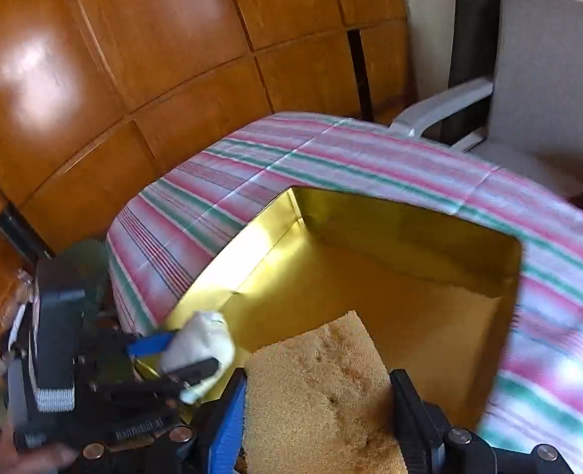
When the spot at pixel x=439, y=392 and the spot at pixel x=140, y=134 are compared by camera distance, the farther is the spot at pixel x=140, y=134.
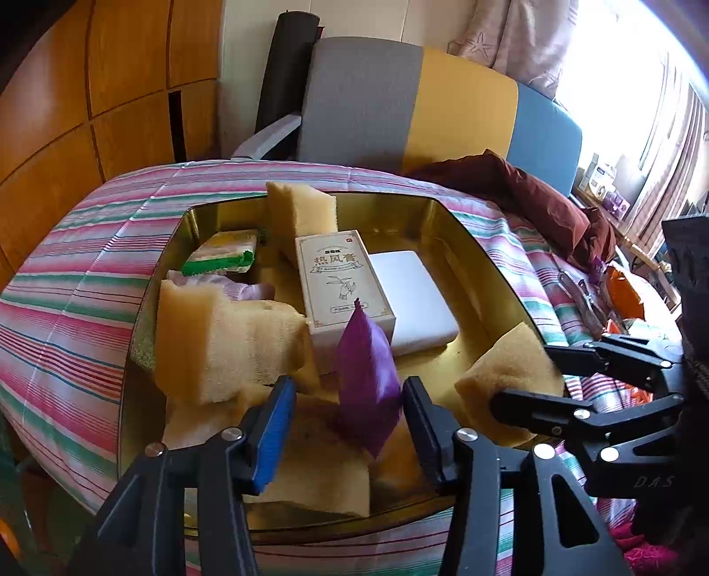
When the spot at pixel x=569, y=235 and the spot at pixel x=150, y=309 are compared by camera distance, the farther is the spot at pixel x=569, y=235.
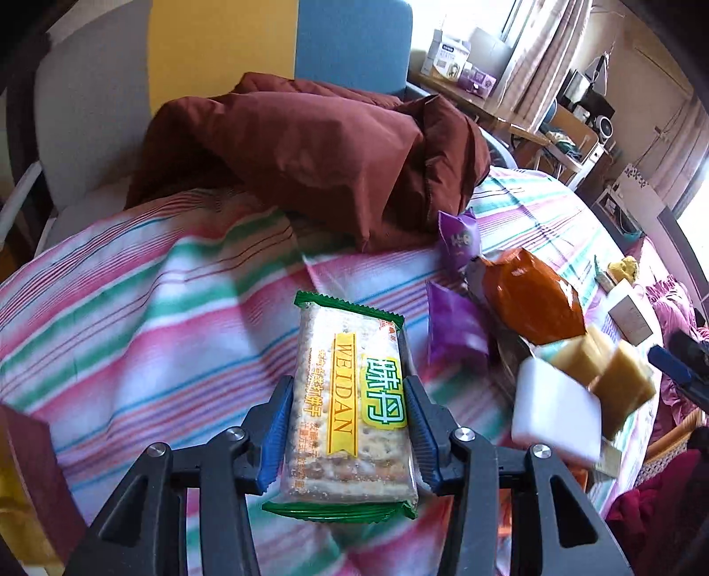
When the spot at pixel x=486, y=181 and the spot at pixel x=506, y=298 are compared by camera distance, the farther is the spot at pixel x=486, y=181.
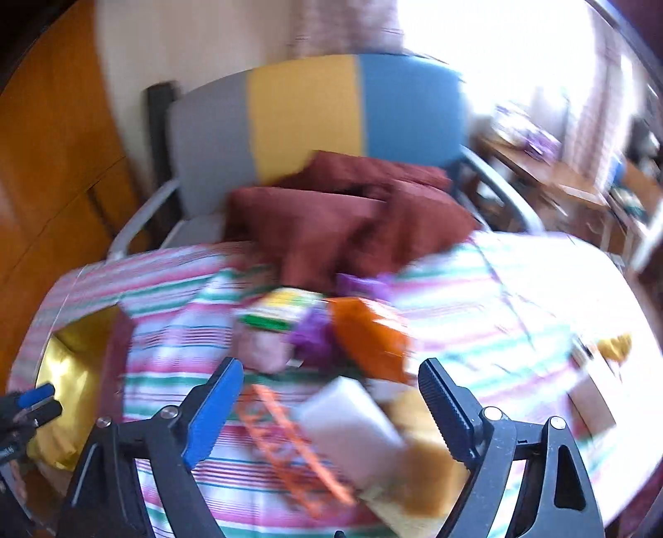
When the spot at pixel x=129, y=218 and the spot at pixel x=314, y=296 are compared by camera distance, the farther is the spot at pixel x=129, y=218.
